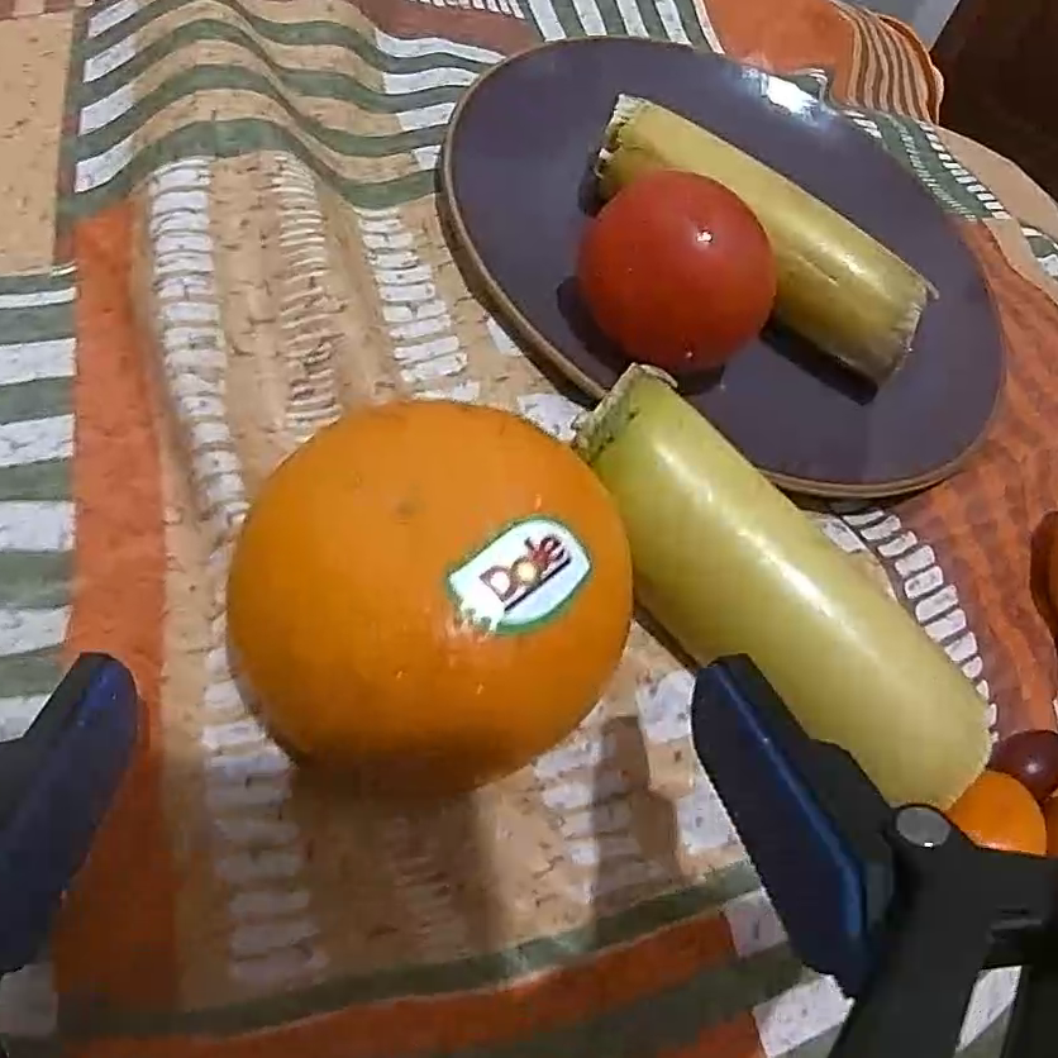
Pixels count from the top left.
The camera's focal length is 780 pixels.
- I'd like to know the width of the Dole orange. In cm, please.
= 6.3
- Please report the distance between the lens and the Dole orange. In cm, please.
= 10.2
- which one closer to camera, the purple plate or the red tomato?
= red tomato
